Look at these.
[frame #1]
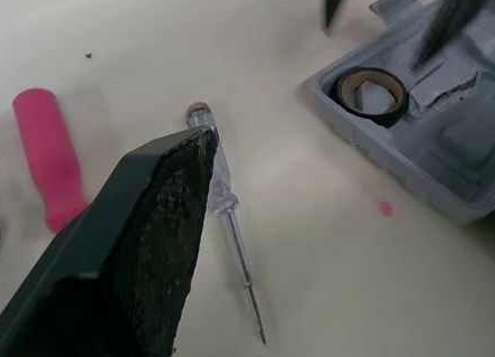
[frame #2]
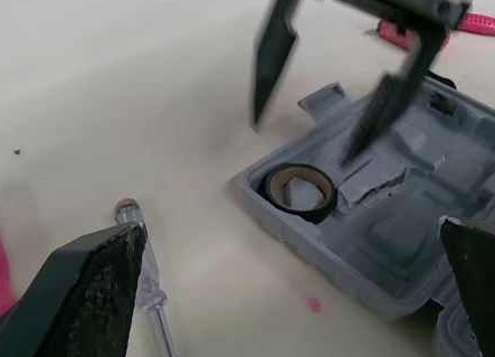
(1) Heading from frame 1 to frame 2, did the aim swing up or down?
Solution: up
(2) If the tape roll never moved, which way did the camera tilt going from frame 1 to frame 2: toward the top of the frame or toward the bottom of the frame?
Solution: toward the top of the frame
